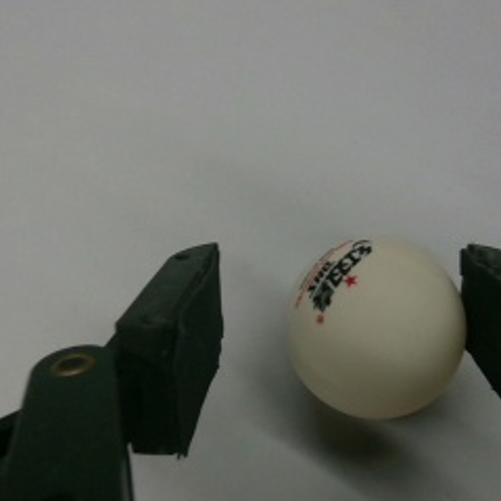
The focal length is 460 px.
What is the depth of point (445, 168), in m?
0.149
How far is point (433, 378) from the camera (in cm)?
8.4
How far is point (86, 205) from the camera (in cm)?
13.8
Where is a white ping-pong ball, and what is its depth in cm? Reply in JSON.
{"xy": [374, 324], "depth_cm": 8.7}
